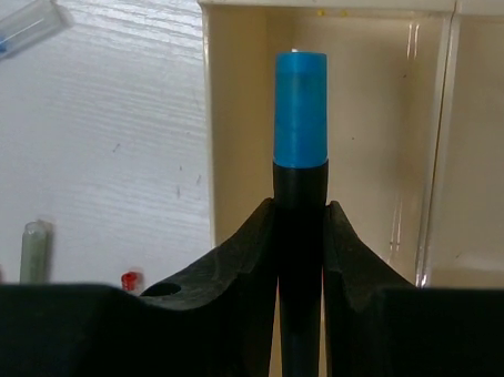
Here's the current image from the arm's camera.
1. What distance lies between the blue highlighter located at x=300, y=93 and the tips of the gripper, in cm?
4.7 centimeters.
